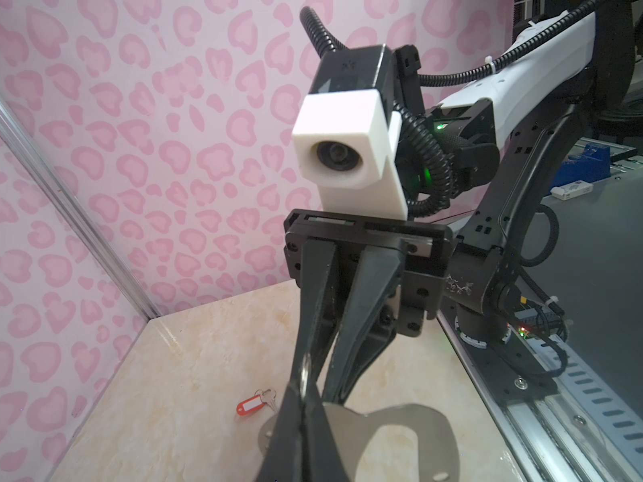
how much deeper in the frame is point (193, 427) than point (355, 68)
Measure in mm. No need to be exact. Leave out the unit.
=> 331
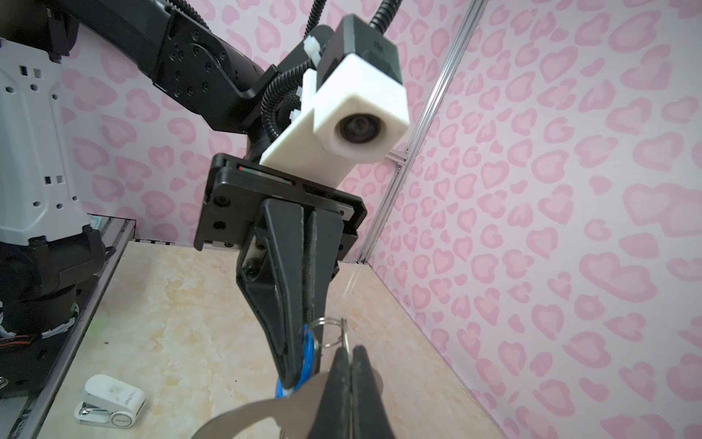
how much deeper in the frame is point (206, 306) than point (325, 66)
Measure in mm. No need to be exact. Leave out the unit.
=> 384
